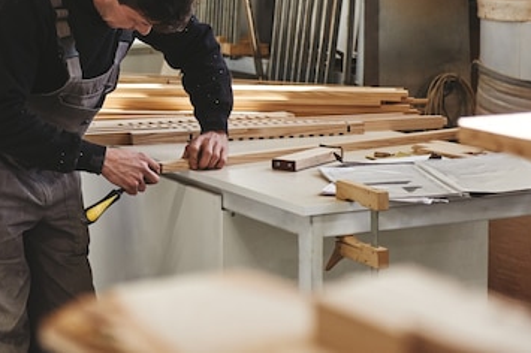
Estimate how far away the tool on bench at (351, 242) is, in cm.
285.9
